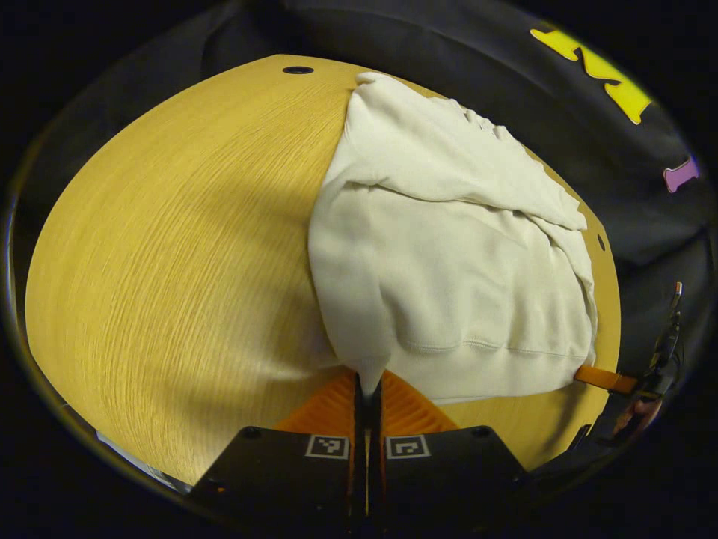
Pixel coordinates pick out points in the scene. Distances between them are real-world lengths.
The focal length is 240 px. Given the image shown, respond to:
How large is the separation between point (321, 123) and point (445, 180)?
0.141 meters

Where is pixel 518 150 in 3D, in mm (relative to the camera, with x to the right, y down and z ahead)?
(287, -251, 315)

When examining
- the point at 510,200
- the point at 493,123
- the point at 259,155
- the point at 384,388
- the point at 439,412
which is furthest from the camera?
the point at 493,123

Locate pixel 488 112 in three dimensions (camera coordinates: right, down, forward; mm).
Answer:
(265, -380, 344)

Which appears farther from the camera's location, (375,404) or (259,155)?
(259,155)

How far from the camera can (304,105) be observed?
0.210 metres

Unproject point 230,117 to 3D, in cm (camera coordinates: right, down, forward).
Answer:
(-14.1, -18.6, 17.9)

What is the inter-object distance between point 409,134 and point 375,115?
0.161 feet

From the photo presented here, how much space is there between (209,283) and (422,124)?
26.3 centimetres

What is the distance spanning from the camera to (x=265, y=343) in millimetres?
127

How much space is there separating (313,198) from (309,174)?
1.12 inches

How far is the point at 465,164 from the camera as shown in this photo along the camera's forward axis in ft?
0.709

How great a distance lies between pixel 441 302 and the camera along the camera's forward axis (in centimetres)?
15.2

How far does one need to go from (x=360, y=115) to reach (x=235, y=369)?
0.927ft

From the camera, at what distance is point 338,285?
143 mm

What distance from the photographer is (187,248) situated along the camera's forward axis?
131 mm

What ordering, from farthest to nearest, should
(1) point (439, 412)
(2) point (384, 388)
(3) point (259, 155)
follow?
(3) point (259, 155) → (2) point (384, 388) → (1) point (439, 412)

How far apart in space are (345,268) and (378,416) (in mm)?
96

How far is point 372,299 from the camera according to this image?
141 mm

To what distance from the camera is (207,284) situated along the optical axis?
0.422 feet

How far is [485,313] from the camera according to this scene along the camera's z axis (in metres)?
0.164

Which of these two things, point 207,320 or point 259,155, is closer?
point 207,320

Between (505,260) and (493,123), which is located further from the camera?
(493,123)
